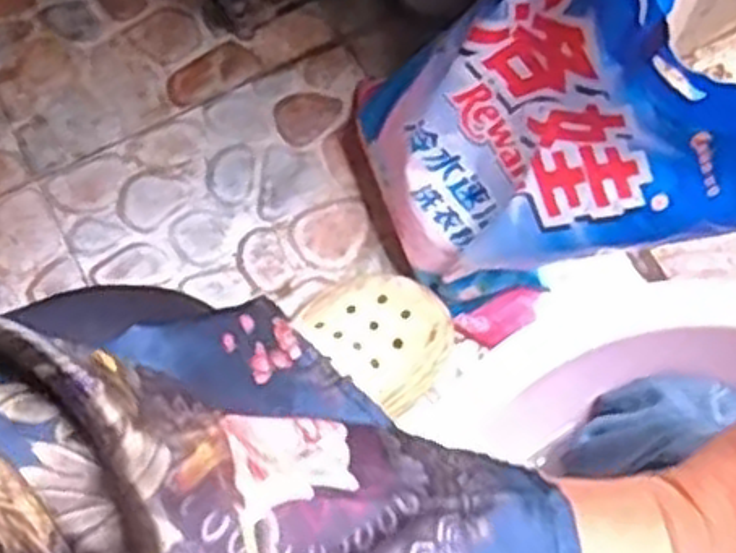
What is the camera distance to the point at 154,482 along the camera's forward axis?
24.6 centimetres

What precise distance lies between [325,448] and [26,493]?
8.9cm

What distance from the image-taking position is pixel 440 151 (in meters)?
0.77

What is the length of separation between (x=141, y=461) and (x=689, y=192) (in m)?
0.48

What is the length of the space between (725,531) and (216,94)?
68.7cm

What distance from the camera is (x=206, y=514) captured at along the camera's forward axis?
251 mm

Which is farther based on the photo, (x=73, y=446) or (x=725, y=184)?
(x=725, y=184)

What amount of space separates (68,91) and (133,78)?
5.8 centimetres

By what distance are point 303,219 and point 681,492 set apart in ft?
1.88

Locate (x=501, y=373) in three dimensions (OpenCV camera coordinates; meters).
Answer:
(0.099, 0.072, 0.745)

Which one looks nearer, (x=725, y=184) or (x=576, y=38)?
(x=725, y=184)

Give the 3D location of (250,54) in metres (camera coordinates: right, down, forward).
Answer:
(-0.105, -0.199, 0.915)

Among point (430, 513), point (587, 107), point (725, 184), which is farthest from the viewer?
point (587, 107)

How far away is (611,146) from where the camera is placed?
0.68m

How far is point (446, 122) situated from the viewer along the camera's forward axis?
2.489 feet

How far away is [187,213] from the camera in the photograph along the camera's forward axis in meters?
0.86

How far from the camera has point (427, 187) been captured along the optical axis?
2.564ft

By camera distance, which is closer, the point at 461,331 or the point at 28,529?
the point at 28,529

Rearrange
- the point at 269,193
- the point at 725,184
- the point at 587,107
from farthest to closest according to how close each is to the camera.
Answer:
the point at 269,193 > the point at 587,107 > the point at 725,184

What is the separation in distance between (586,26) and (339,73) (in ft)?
0.88

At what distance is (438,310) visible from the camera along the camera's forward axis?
762 millimetres

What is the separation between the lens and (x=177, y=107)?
89.6 cm

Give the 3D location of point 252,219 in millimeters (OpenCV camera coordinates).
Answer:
(-98, -48, 861)
